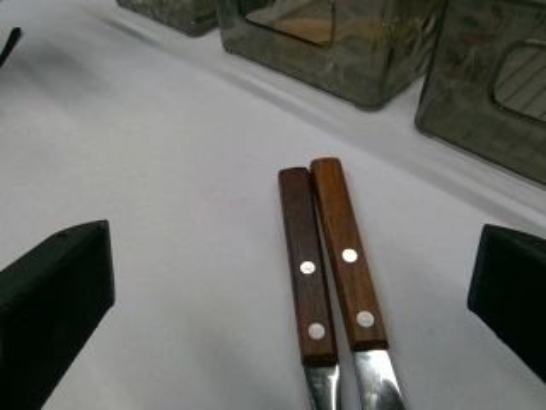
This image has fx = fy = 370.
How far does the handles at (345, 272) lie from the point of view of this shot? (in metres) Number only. 0.147
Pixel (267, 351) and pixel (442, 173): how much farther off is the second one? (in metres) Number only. 0.053
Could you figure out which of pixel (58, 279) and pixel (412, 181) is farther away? pixel (412, 181)
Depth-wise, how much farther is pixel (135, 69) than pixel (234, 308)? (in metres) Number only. 0.142
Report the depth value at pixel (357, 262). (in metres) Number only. 0.149
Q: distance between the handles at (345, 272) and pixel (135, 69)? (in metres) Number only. 0.242
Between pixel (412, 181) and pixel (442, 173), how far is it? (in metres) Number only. 0.017
